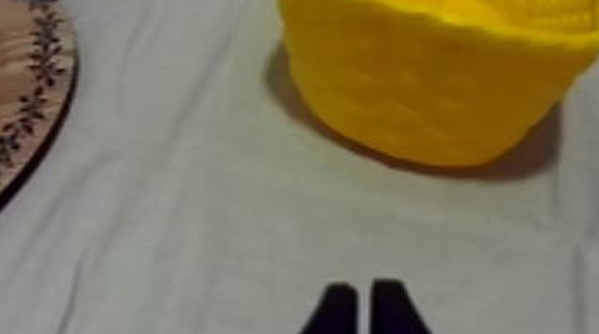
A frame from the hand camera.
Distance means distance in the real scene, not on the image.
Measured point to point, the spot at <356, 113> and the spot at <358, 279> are 8.9 cm apart.
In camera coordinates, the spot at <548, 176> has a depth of 36.4 cm.
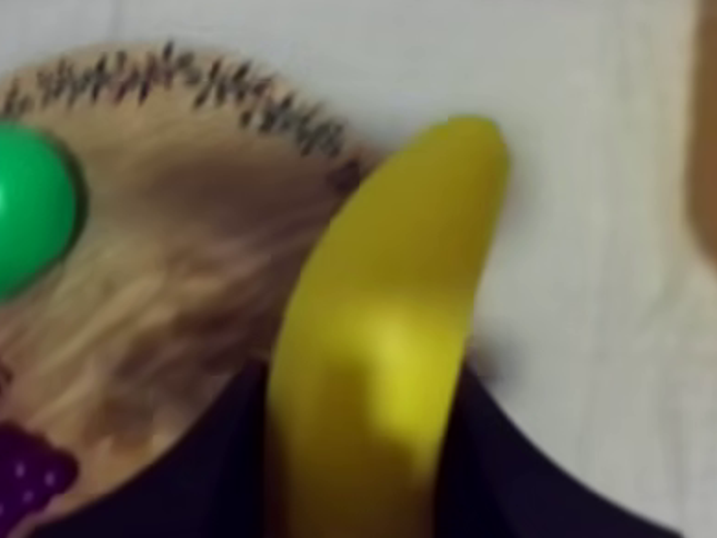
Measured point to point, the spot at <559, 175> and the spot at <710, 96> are 9.2 cm apart.
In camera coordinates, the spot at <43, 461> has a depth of 28.5 cm.
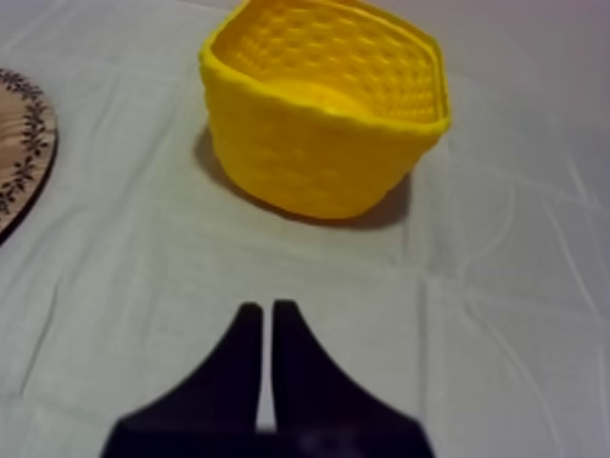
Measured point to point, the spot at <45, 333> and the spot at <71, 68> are 30.4 cm apart.
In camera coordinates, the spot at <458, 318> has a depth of 33.7 cm.
